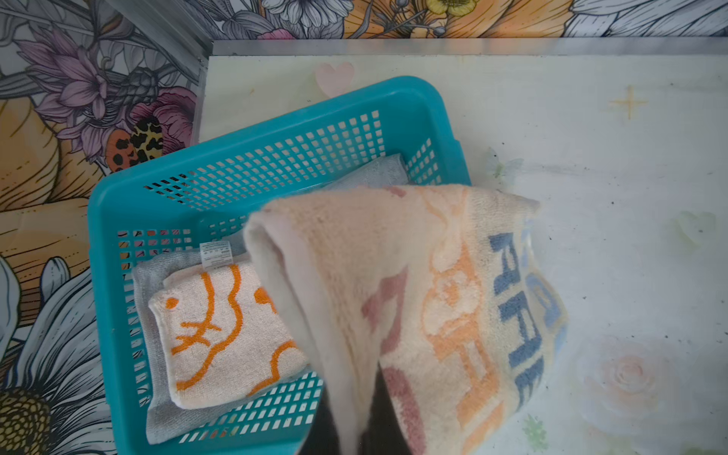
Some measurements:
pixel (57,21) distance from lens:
243mm
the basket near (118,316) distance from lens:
247mm
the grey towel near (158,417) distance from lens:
234mm
